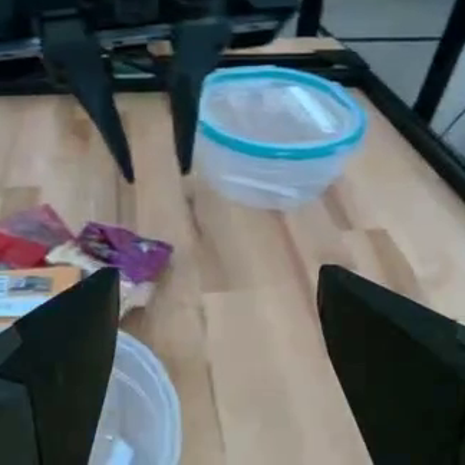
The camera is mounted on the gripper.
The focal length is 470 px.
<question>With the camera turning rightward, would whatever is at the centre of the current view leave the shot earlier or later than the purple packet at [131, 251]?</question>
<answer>Later.</answer>
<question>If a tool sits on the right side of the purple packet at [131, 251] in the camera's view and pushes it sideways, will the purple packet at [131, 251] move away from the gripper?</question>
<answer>Yes.</answer>
